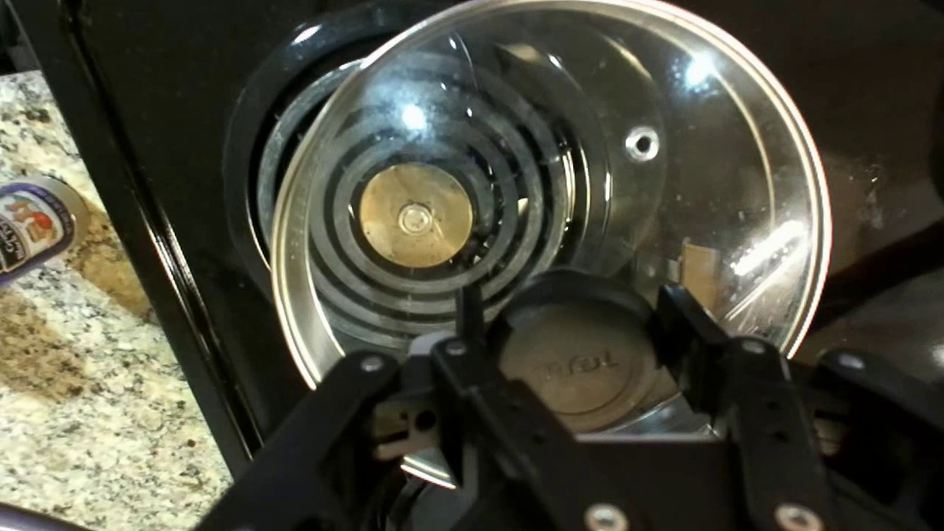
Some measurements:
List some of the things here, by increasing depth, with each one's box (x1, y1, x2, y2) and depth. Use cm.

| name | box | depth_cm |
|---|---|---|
| black electric stove | [8, 0, 944, 473] | 24.6 |
| spice bottle | [0, 176, 88, 285] | 28.6 |

